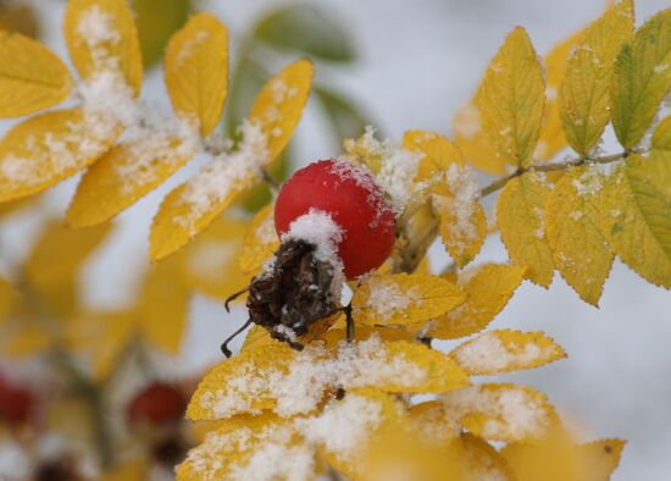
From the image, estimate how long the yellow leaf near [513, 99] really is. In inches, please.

Roughly 0.9 inches.

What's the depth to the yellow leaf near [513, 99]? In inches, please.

Roughly 10.5 inches.

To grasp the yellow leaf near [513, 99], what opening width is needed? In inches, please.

Looks like 0.5 inches.

